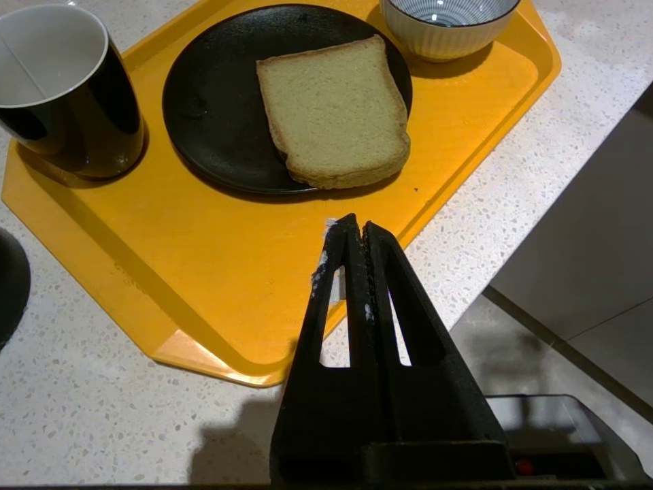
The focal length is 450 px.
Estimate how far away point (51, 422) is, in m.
0.28
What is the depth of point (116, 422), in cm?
27.8
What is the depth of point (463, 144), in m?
0.36
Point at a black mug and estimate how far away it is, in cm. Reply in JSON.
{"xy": [42, 75], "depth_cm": 31.4}
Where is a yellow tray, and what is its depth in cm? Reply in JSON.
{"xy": [190, 257], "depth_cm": 32.3}
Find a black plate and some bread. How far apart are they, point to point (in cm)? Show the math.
Black plate: at (211, 96), depth ≈ 37.5 cm
Bread: at (335, 109), depth ≈ 34.8 cm
Gap in the image plane ≈ 10.5 cm
Depth gap = 37.5 - 34.8 = 2.7 cm
Straight-line distance = √(gap in the image plane² + depth gap²) = √(10.5² + 2.7²) = 10.8 cm
